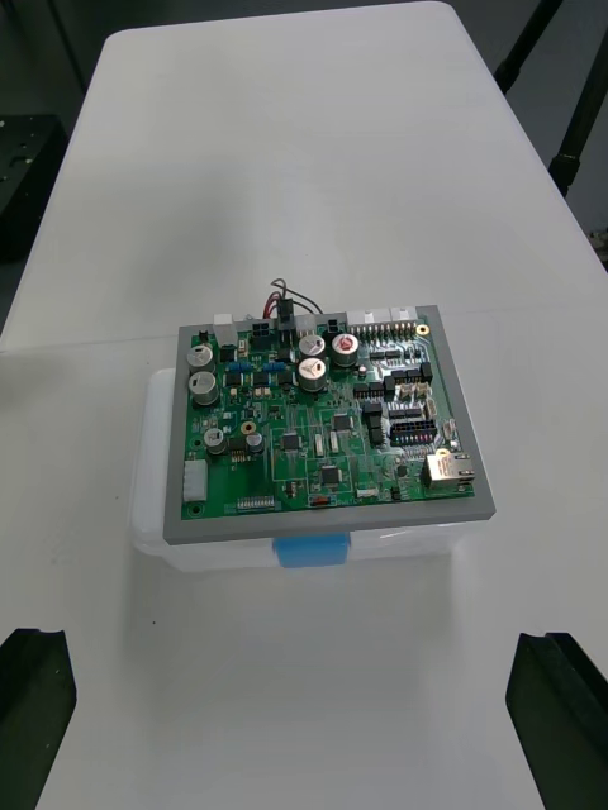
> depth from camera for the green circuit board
I'd estimate 311 mm.
